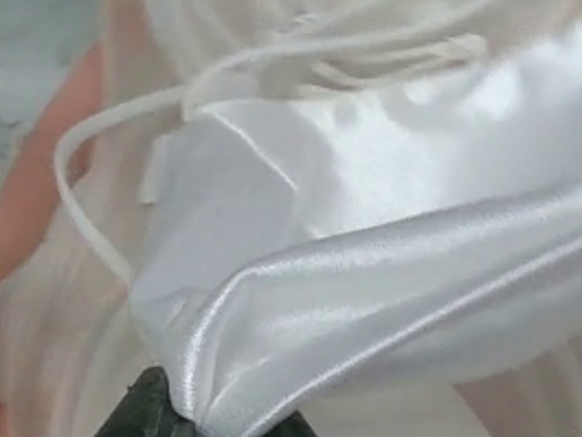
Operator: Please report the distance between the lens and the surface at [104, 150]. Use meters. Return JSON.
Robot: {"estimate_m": 0.301}
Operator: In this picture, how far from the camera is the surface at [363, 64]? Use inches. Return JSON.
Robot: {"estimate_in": 10.5}
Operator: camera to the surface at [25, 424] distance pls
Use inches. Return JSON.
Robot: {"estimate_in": 11.5}
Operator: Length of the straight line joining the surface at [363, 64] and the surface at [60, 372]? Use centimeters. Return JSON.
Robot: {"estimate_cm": 13.1}
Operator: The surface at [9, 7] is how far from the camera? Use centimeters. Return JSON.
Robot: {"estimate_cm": 33.8}
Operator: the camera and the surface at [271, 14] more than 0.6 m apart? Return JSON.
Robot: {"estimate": false}
